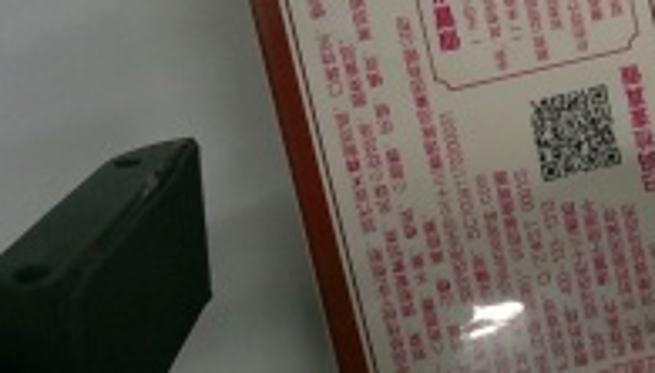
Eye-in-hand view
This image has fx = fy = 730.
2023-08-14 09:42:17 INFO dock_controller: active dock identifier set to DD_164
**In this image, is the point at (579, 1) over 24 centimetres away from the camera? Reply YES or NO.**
NO

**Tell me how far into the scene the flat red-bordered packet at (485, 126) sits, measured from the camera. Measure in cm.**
10.0 centimetres

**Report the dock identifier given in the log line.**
DD_164

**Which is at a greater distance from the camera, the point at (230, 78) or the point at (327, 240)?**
The point at (230, 78)

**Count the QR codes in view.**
There is one QR code.

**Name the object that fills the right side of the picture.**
It is a pale package with a red edge, covered in printed text.

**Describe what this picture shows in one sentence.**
A dark gripper-like part with holes in it is at the left, beside a pale package with a red edge, rows of red print and a QR code, on a light grey surface.

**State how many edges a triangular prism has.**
Nine edges

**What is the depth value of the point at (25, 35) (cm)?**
13.0 centimetres

